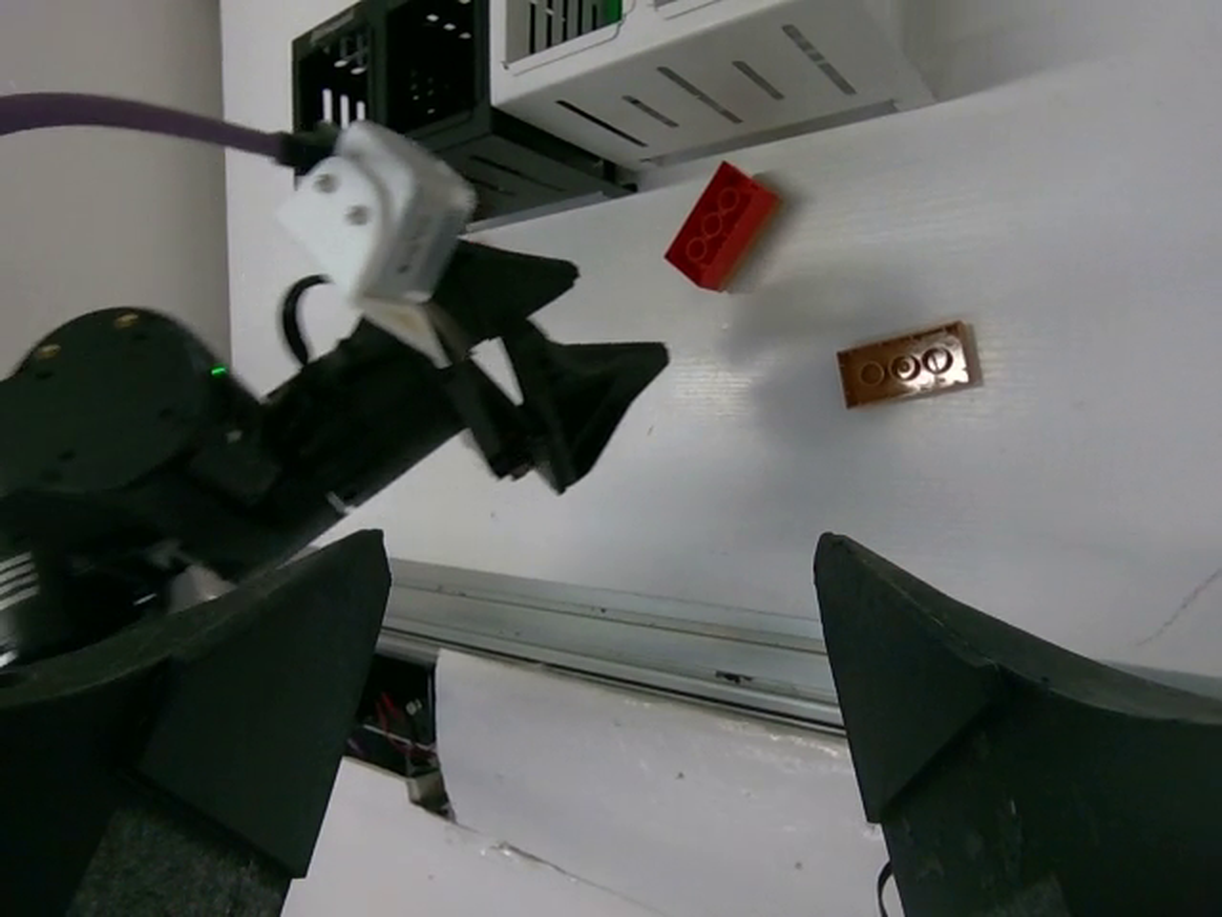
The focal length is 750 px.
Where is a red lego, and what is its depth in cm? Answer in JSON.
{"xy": [736, 205], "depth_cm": 41.1}
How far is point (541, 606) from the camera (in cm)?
56.3
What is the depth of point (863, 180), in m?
0.399
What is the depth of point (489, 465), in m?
0.321
